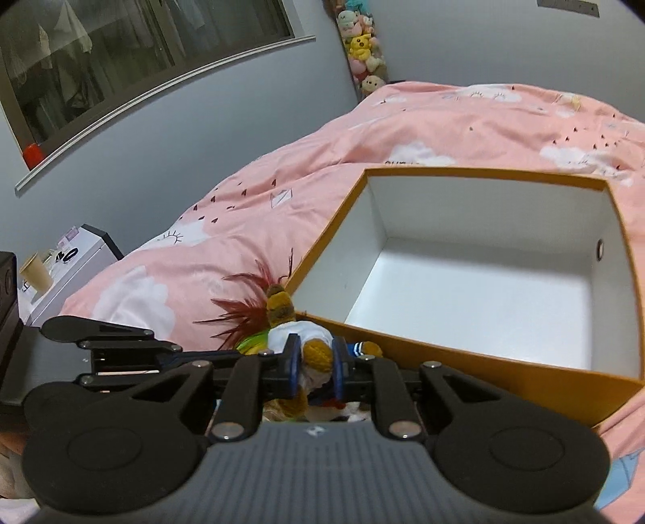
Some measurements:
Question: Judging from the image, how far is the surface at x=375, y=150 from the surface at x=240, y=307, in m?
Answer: 0.447 meters.

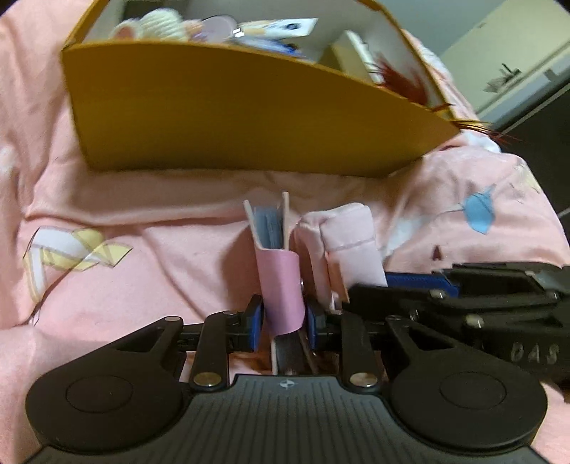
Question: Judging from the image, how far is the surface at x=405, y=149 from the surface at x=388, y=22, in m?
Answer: 0.194 meters.

